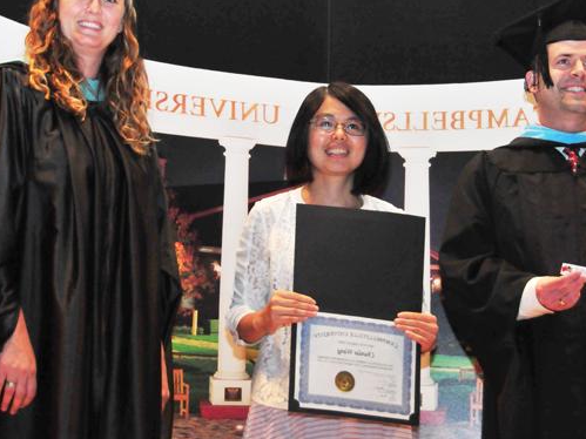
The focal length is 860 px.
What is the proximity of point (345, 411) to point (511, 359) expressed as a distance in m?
0.57

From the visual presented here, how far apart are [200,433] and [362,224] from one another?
5.28ft

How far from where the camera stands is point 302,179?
3.20m

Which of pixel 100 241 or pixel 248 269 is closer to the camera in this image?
pixel 100 241

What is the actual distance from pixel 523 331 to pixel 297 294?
2.55 ft

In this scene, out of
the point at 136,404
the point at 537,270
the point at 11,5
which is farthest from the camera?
the point at 11,5

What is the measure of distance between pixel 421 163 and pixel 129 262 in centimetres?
202

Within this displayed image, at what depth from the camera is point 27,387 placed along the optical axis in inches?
89.3

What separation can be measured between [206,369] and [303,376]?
4.59 feet

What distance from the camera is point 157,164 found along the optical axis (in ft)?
9.05

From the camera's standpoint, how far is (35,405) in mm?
2313

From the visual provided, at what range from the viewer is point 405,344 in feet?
9.14

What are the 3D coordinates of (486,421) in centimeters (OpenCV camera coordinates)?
(67, 70, 298)

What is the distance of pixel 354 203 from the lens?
316 cm

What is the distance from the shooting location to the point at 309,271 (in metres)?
2.83

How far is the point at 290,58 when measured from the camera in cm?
419

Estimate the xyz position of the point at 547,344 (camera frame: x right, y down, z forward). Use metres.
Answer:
(0.85, 0.41, 2.86)

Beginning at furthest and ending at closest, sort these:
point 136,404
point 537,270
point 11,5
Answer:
point 11,5, point 537,270, point 136,404

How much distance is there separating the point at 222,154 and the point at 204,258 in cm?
50

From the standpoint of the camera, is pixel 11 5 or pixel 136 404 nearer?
pixel 136 404

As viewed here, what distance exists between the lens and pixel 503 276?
282 centimetres

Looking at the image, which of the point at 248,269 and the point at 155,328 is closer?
the point at 155,328

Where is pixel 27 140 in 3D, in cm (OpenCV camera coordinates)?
(-74, -22, 240)
